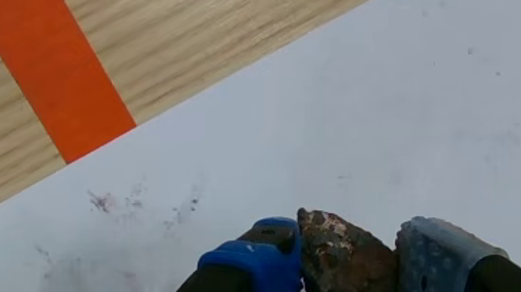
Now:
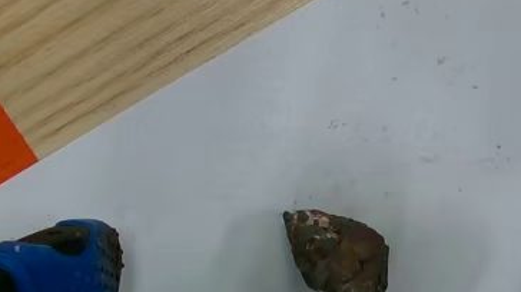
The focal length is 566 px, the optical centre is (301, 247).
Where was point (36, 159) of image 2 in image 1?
[134, 125]
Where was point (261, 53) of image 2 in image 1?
[326, 41]
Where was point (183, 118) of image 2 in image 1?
[261, 92]
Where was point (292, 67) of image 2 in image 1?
[351, 53]
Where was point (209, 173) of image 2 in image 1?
[280, 140]
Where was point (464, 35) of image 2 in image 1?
[488, 31]
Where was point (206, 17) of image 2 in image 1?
[283, 11]
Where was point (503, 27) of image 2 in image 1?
[518, 26]
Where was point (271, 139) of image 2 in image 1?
[332, 112]
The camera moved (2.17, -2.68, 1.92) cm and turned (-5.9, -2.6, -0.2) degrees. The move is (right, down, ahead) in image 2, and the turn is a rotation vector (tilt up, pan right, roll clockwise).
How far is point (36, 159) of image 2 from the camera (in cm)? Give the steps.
Match in image 1: (134, 125)
Lens distortion: small
Without the rotation = (134, 125) rotated by (5.9, 2.6, 0.2) degrees = (158, 64)
Disparity in x = 158 − 36 = 122 px
Pixels from centre = 158 − 301 = -143 px
Depth = (focal length × move right − pixels from centre × move ahead) ÷ disparity = (566 × 2.17 − (-143) × 1.92) ÷ 122 = (1228.22 − (-274.56)) ÷ 122 = 1502.78 ÷ 122 = 12.3 cm
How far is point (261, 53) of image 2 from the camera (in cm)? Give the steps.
Match in image 1: (326, 41)
Lens distortion: small
Without the rotation = (326, 41) rotated by (5.9, 2.6, 0.2) degrees = (354, -28)
Disparity in x = 354 − 261 = 93 px
Pixels from centre = 354 − 301 = 53 px
Depth = (focal length × move right − pixels from centre × move ahead) ÷ disparity = (566 × 2.17 − 53 × 1.92) ÷ 93 = (1228.22 − 101.76) ÷ 93 = 1126.46 ÷ 93 = 12.1 cm
